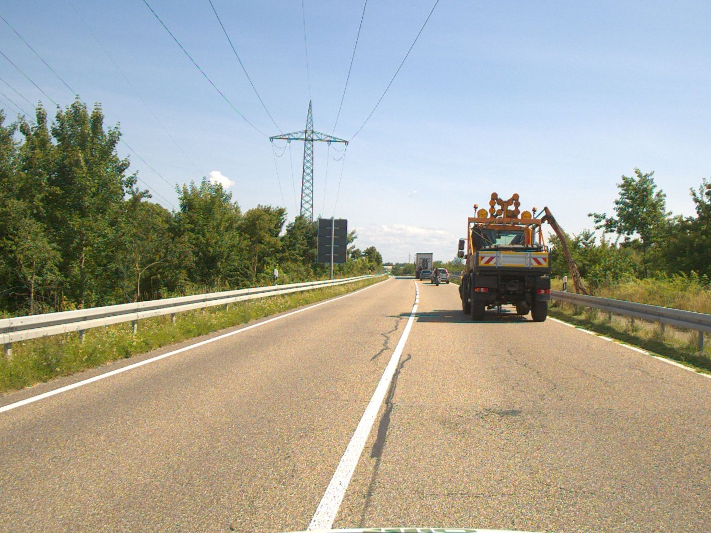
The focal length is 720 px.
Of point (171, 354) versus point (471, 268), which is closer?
point (171, 354)

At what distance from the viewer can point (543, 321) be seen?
806 inches

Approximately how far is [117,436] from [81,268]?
28989 mm

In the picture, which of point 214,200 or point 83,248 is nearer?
point 83,248

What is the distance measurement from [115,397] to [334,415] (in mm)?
2715

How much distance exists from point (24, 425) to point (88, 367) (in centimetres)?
355

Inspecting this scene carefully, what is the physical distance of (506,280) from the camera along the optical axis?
812 inches

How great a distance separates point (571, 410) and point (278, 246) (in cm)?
4784

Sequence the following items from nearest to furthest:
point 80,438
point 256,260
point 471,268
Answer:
point 80,438, point 471,268, point 256,260

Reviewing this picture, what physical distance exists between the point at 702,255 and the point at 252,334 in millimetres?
28012

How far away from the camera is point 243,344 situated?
14101mm

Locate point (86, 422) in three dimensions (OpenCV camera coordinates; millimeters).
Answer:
(-2596, 1441, 7054)

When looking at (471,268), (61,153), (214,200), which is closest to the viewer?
(471,268)

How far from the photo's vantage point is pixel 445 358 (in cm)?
1222

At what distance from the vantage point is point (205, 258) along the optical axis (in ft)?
126

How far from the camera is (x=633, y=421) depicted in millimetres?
7134

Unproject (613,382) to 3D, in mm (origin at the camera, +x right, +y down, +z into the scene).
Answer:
(3496, 1500, 9610)

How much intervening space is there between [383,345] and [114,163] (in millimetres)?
17901

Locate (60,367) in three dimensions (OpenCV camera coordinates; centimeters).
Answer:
(-390, 128, 967)

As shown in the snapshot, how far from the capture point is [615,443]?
625cm

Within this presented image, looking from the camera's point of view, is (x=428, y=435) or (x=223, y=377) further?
(x=223, y=377)

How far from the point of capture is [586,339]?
15.4 m

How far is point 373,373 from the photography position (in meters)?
10.3
